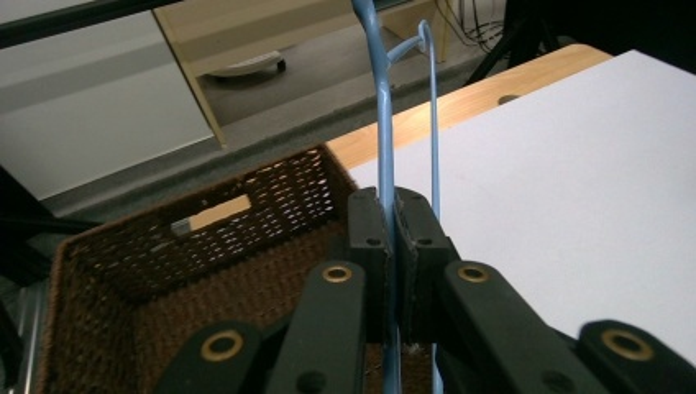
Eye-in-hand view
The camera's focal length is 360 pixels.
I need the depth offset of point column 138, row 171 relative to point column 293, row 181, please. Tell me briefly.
Point column 138, row 171 is 100.6 cm farther back.
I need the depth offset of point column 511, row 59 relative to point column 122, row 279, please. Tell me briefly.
Point column 511, row 59 is 115.3 cm farther back.
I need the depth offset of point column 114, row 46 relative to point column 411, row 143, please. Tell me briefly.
Point column 114, row 46 is 57.9 cm farther back.
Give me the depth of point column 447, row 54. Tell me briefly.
Depth: 174.2 cm.
